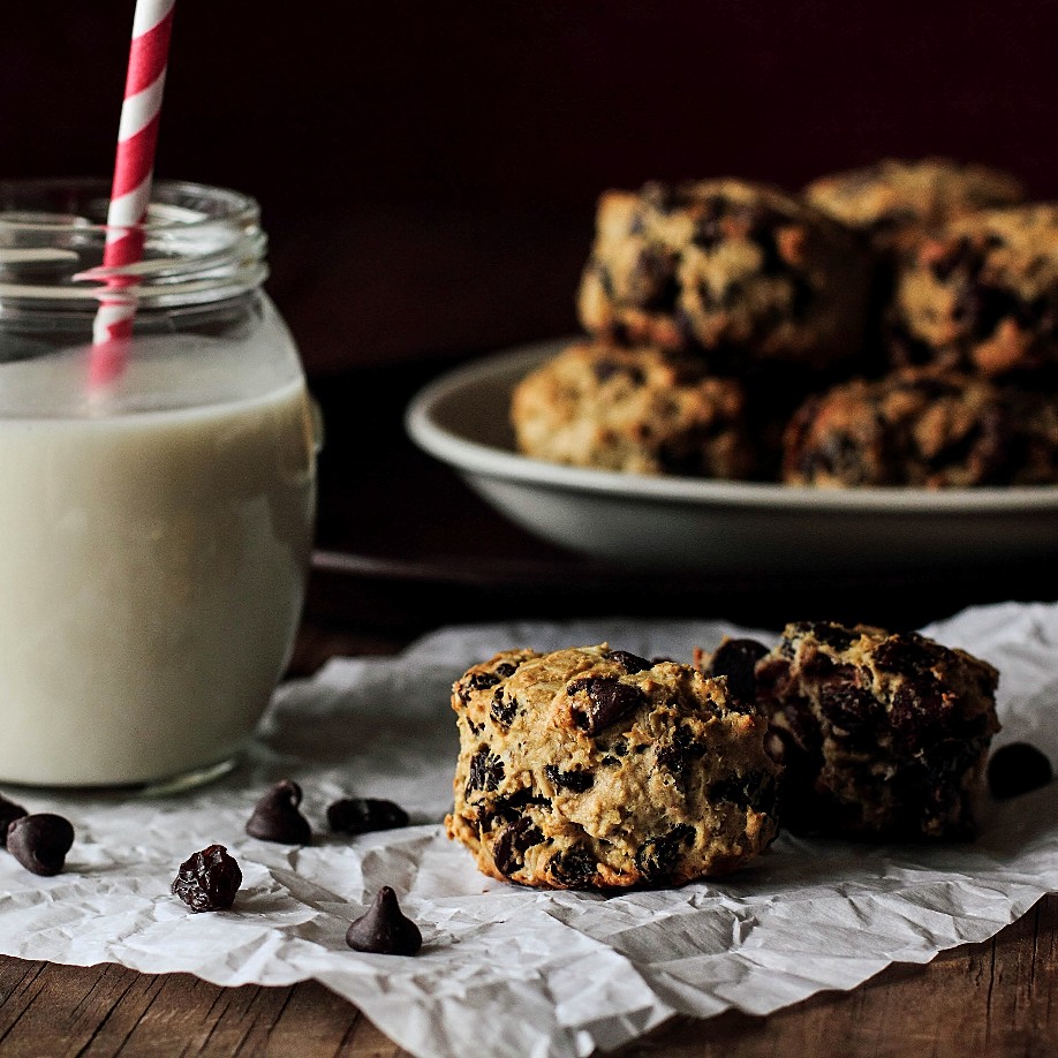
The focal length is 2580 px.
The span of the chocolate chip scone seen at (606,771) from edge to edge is five centimetres.
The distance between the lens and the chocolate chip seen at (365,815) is forty-four centimetres.
